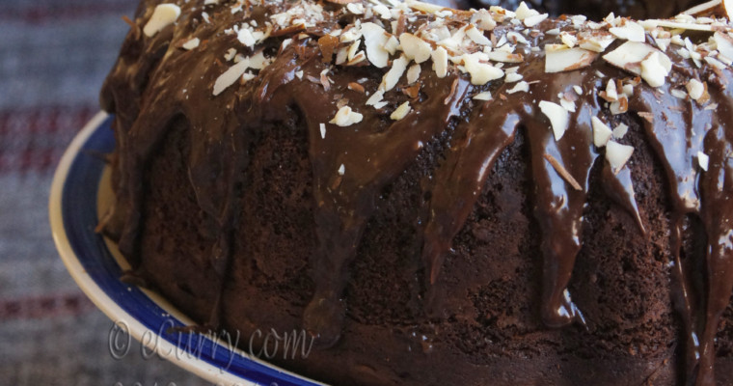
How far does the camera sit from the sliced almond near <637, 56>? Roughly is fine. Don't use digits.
twenty-six centimetres
